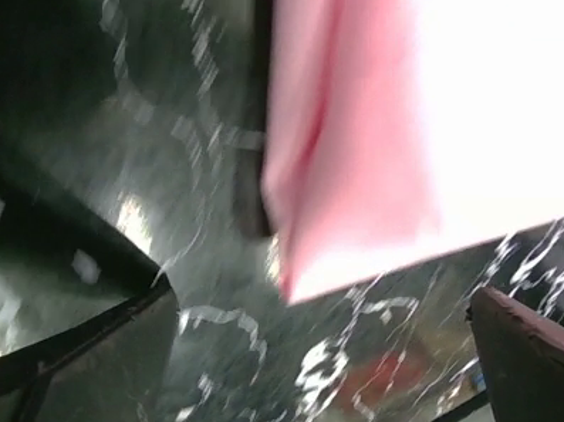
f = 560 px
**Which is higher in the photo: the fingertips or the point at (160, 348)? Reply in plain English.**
The fingertips are higher in the photo.

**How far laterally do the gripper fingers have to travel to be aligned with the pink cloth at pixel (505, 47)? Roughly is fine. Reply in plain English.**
The lateral offset of the pink cloth from the gripper fingertips is 42 mm to the right.

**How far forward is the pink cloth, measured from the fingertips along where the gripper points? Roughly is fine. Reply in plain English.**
The approach depth from the fingertips to the pink cloth is about 28 mm.

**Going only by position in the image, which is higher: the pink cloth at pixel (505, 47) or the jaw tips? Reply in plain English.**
The pink cloth at pixel (505, 47) is higher in the image.

